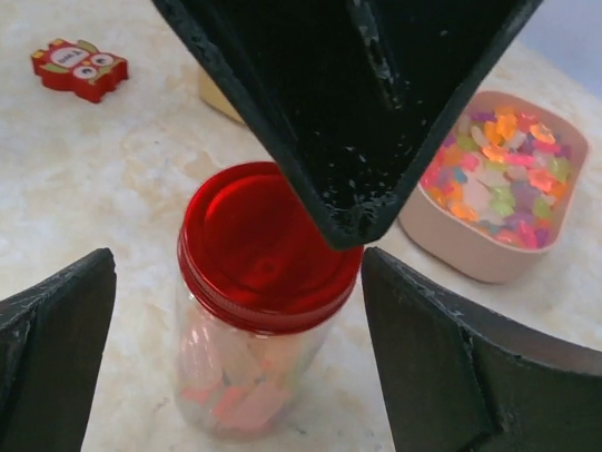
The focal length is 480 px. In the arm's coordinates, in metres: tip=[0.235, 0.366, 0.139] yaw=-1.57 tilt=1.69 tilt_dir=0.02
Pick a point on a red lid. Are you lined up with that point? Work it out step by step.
Red lid: pixel (267, 275)
Going straight down, the gripper lands at: (237, 274)
Error right in the image ~ 0.010 m
Error up in the image ~ 0.001 m
Image right, in the arm's axes = (cos(yaw), sin(yaw)) = (cos(-1.57), sin(-1.57)) = (0.001, -1.000)
Image up, in the arm's axes = (-sin(yaw), cos(yaw)) = (1.000, 0.001)
Move = error right * image right + error up * image up = 0.010 * (0.001, -1.000) + 0.001 * (1.000, 0.001) = (0.001, -0.010) m
New position = tip + move = (0.235, 0.366) + (0.001, -0.010) = (0.236, 0.356) m
Length of the move = sqrt(0.001**2 + (-0.010)**2) = 0.010 m
Lined up (within 0.02 m)? 0.010 < 0.02, so yes
